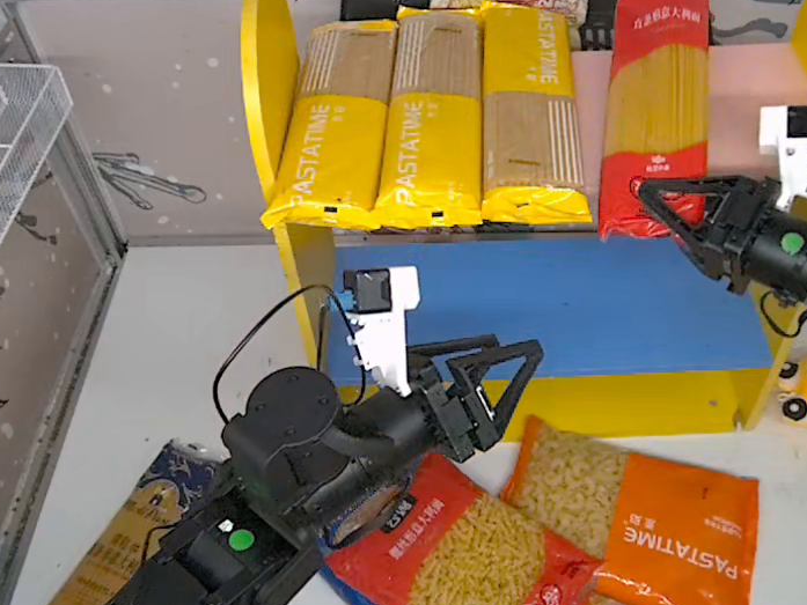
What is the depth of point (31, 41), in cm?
101.8
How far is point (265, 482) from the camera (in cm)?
49.5
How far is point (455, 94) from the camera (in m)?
0.766
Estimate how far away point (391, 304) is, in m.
0.589
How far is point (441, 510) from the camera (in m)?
0.871
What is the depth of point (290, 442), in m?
0.494
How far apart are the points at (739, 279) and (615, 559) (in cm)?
37.3
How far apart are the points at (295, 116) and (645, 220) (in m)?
0.322
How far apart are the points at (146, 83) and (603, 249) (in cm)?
71.3
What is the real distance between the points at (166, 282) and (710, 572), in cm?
84.5
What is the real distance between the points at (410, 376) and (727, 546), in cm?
49.8
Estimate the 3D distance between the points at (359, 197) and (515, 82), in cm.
20.2
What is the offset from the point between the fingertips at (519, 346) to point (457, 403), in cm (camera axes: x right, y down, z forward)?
-4.6, 3.5, -7.4
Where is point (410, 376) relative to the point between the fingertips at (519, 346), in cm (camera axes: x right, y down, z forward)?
-8.0, 1.8, -5.9
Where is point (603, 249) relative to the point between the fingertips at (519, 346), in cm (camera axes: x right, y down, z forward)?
6.7, -7.6, 1.3
